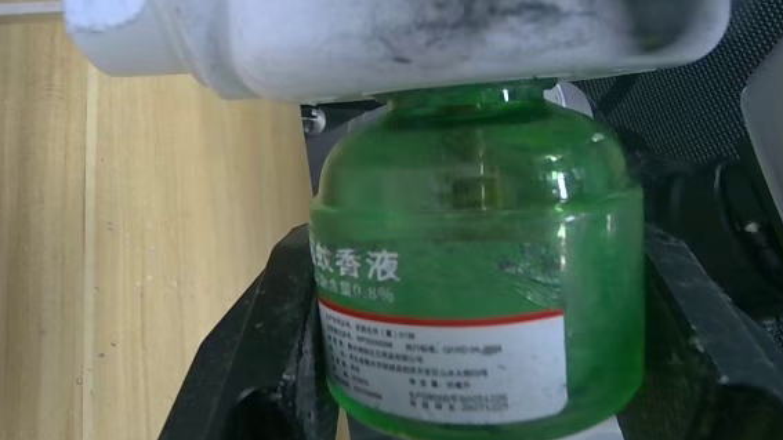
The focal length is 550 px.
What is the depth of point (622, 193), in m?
0.063
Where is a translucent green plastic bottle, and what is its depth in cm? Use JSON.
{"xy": [477, 225], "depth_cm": 5.5}
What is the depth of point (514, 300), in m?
0.055
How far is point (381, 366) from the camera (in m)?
0.061
